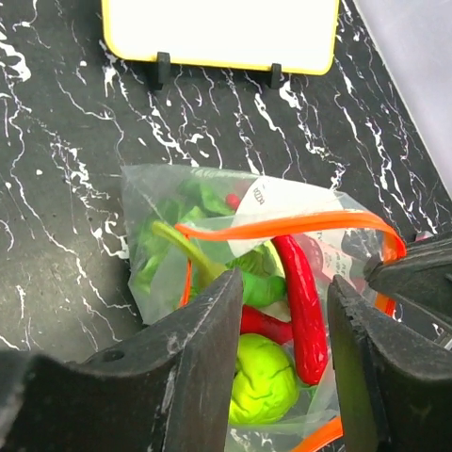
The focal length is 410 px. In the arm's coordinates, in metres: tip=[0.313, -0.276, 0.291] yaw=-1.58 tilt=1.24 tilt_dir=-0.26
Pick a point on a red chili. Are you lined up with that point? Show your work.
Red chili: at (269, 322)
Where the gripper would land if lowered straight down: (112, 322)
Offset right in the image ≈ 0.070 m
Offset up in the image ≈ -0.005 m
Image right, in the arm's axes = (cos(yaw), sin(yaw)) = (cos(-1.58), sin(-1.58)) = (-0.009, -1.000)
Image up, in the arm's axes = (-sin(yaw), cos(yaw)) = (1.000, -0.009)
Move = offset right · image right + offset up · image up = 0.070 · (-0.009, -1.000) + (-0.005) · (1.000, -0.009) = (-0.006, -0.070) m
Goal = tip + move = (0.313, -0.276) + (-0.006, -0.070) = (0.307, -0.346) m
Distance to move = √((-0.006)² + (-0.070)²) = 0.070 m
Lined up (within 0.02 m)? 0.070 ≥ 0.02, so no
